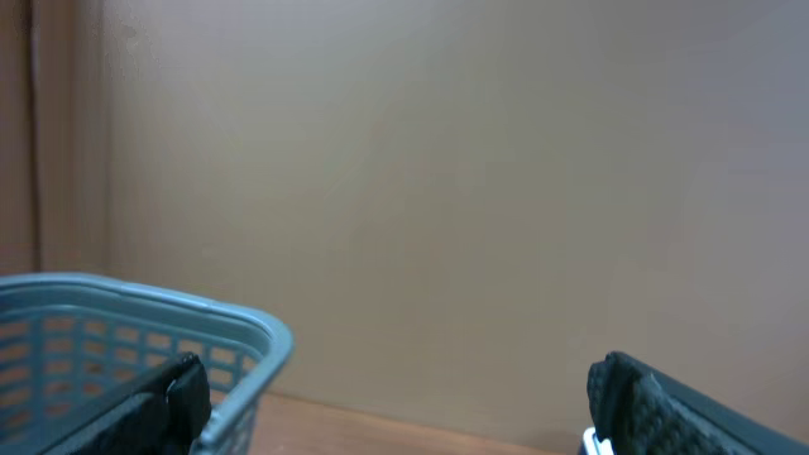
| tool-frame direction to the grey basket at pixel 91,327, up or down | down |
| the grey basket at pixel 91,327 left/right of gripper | left |
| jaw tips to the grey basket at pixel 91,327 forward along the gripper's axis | 0.249m |
